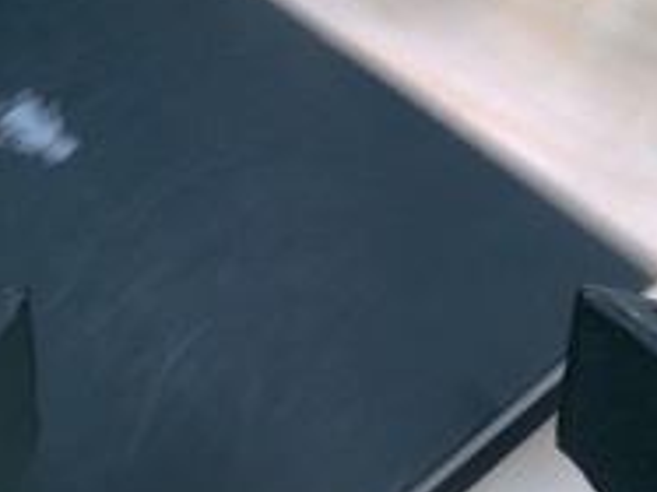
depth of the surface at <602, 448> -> ~0.093 m
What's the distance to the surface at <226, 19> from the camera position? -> ~0.178 m
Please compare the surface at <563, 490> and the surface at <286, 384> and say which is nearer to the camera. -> the surface at <286, 384>
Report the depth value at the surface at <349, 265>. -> ~0.137 m
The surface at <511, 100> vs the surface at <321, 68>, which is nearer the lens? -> the surface at <321, 68>
